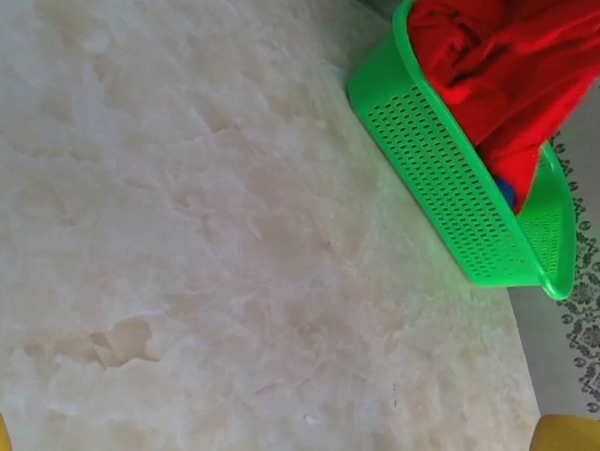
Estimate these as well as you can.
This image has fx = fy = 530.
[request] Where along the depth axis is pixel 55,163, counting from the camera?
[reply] Roughly 0.302 metres
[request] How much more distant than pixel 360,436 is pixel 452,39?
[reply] Roughly 0.116 metres
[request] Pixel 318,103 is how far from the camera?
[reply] Roughly 0.537 metres
